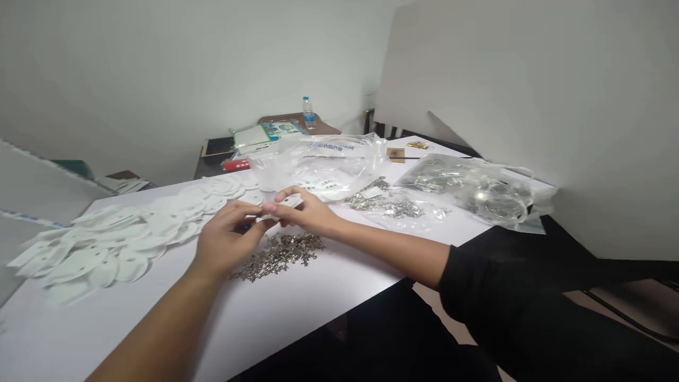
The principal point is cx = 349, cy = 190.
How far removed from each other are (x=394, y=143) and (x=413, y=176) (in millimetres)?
378

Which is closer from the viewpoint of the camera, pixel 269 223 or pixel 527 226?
pixel 269 223

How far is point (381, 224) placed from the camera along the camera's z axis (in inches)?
15.20

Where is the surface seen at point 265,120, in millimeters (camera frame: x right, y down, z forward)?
(-573, -640, 1142)

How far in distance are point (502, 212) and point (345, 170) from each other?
1.483ft

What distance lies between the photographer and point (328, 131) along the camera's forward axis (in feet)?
3.409

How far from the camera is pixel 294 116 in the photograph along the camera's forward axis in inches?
48.69

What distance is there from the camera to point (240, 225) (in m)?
0.256

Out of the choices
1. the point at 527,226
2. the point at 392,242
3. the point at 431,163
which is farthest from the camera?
the point at 431,163

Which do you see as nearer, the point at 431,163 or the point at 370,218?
the point at 370,218

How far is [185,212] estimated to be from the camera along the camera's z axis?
36.9cm

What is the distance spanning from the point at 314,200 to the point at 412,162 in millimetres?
494

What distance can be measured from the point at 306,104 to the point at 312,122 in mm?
130

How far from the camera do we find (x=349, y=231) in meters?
0.242

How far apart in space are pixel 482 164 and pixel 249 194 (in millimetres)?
690

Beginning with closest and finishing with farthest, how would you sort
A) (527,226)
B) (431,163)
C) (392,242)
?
(392,242)
(527,226)
(431,163)

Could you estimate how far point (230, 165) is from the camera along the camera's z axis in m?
0.645

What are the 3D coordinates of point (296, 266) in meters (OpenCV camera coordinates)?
(-0.099, 0.192, 0.315)

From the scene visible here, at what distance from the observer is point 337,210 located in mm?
421

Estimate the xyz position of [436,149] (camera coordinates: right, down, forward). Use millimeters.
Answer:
(379, -237, 726)

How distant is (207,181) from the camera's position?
1.491ft

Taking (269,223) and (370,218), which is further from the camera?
(370,218)

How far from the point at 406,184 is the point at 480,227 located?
219mm
